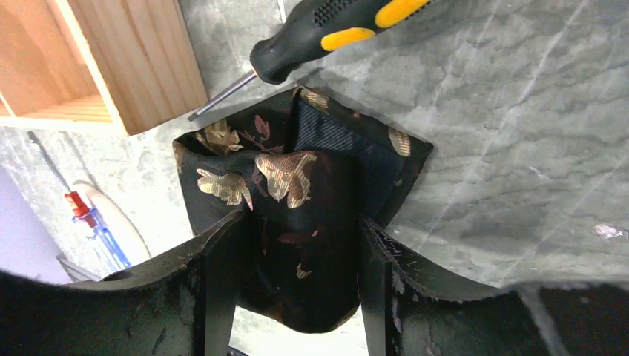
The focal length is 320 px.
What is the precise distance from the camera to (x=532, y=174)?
11.1cm

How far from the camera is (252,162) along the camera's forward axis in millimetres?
128

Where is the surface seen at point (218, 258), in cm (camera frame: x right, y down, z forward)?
(-3.1, 2.5, 10.3)

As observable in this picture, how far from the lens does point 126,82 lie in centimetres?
13.3

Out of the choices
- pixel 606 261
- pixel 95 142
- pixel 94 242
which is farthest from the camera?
pixel 94 242

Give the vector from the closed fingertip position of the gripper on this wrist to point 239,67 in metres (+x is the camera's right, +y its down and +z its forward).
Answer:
(-0.029, -0.071, 0.002)

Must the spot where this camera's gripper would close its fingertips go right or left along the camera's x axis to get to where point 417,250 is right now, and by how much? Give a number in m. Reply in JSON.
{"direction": "right", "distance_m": 0.056}

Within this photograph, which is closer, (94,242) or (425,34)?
(425,34)

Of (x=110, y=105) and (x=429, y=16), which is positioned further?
(x=110, y=105)

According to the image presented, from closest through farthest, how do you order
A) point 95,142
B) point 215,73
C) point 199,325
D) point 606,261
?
point 199,325 → point 606,261 → point 215,73 → point 95,142

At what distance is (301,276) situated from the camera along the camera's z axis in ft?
0.414

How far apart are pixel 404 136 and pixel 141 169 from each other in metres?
0.210

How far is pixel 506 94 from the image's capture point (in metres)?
0.103

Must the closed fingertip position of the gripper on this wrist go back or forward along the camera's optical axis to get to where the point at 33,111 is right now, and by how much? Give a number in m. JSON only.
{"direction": "forward", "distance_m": 0.046}

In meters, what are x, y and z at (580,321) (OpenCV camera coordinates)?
(0.026, 0.014, 0.031)

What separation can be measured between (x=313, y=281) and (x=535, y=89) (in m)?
0.101

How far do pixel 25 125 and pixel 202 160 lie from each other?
0.130 meters

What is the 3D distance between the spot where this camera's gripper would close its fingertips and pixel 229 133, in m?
0.059

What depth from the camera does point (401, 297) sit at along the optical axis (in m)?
0.072

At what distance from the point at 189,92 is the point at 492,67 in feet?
0.438

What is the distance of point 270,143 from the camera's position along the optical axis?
0.509 feet

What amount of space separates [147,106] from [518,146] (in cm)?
15.0

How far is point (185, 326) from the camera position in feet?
0.254

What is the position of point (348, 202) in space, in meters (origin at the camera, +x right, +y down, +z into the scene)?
(0.014, 0.009, 0.130)

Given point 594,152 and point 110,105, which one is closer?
point 594,152

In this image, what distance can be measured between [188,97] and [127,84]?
3.1cm

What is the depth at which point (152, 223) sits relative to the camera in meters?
0.286
